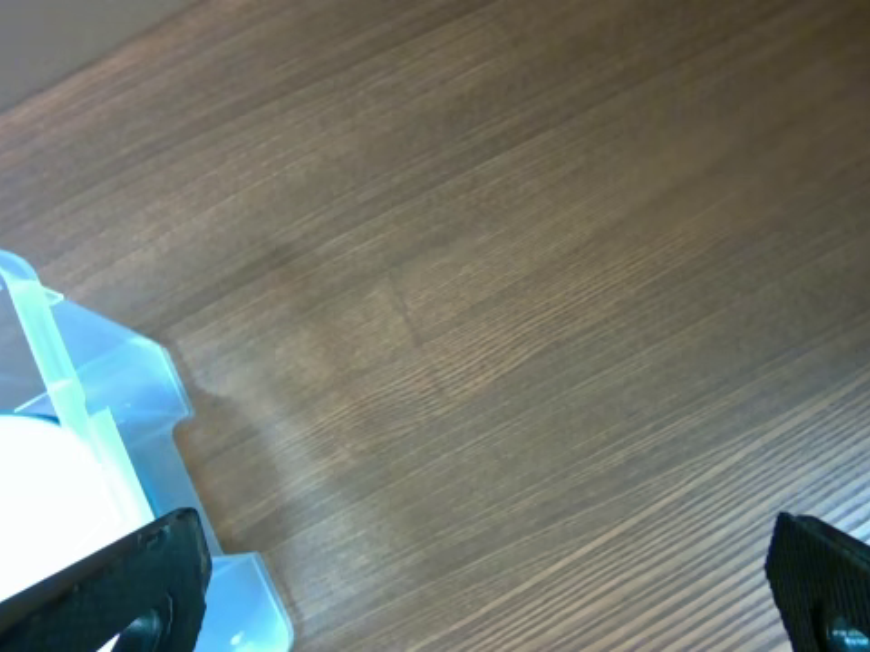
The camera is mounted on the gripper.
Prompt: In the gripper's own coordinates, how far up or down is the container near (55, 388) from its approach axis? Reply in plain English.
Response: Go 0.069 meters down.

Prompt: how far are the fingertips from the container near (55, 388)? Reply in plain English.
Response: Distance is 0.273 meters.

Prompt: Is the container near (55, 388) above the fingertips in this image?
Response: Yes.

